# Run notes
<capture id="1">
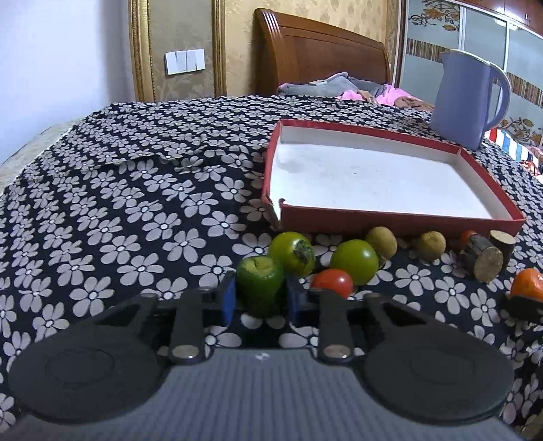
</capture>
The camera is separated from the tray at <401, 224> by 20 centimetres.
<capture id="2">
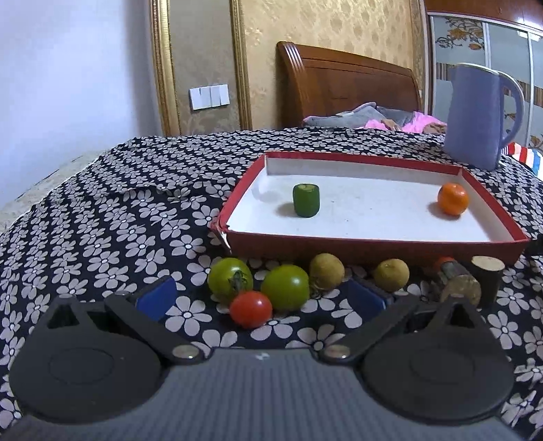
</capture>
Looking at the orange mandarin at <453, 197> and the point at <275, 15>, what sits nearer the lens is the orange mandarin at <453, 197>.
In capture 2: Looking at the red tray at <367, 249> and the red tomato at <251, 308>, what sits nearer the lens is the red tomato.
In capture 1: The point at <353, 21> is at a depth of 152 centimetres.
